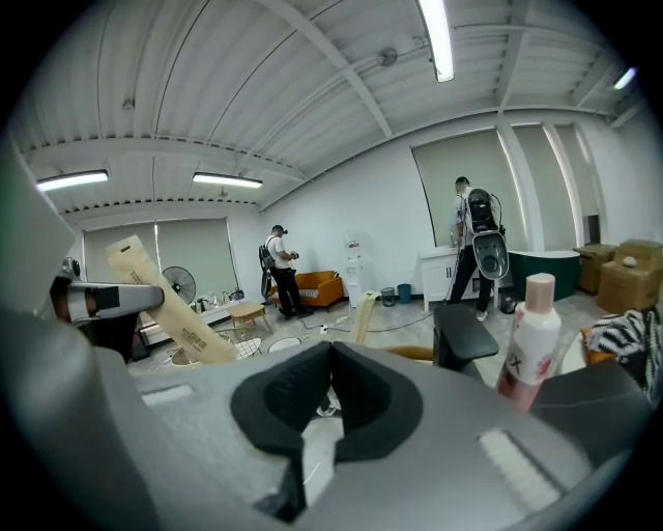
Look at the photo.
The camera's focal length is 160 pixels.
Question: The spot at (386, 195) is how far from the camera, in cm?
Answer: That's 255 centimetres.

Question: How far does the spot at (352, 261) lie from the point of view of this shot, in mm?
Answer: Looks like 2630 millimetres.

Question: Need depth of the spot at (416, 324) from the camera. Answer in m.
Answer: Looks like 1.80 metres.

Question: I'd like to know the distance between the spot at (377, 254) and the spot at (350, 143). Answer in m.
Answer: I get 2.15 metres.

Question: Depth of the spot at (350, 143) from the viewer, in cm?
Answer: 248 centimetres.

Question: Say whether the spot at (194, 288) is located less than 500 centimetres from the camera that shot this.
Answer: Yes

